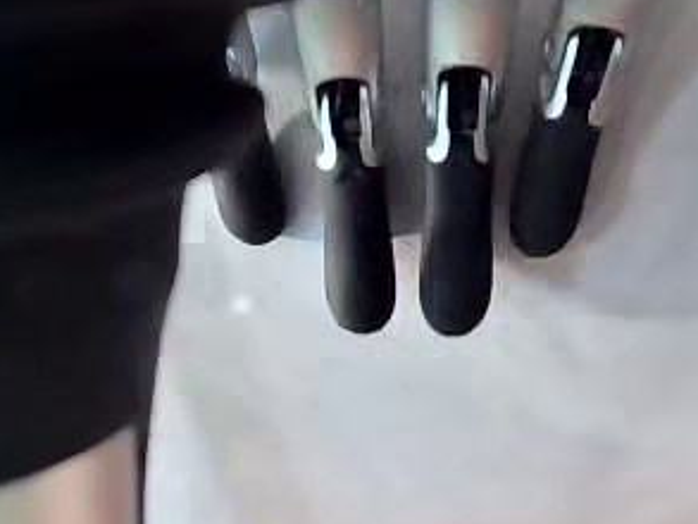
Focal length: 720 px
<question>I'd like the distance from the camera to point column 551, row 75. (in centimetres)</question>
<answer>Maybe 12.5 centimetres.</answer>
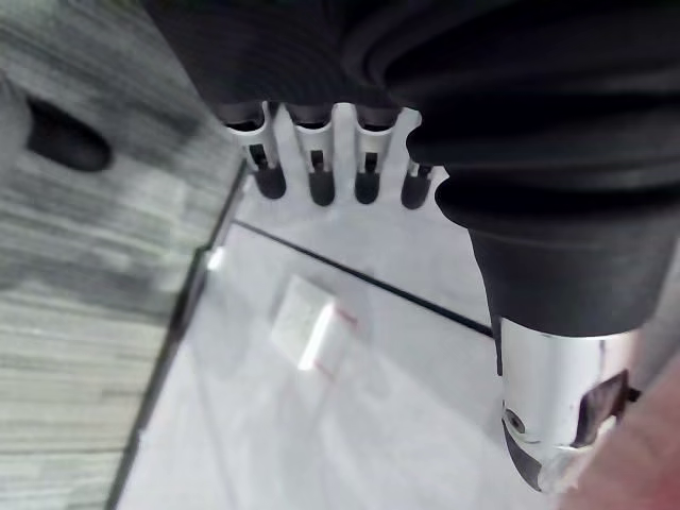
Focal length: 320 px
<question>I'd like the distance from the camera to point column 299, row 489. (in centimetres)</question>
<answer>Maybe 27.5 centimetres.</answer>
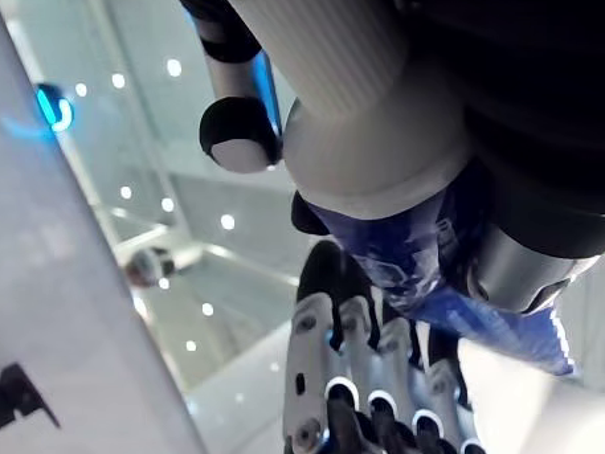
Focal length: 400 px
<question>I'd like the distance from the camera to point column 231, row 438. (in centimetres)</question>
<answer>Maybe 66.1 centimetres.</answer>
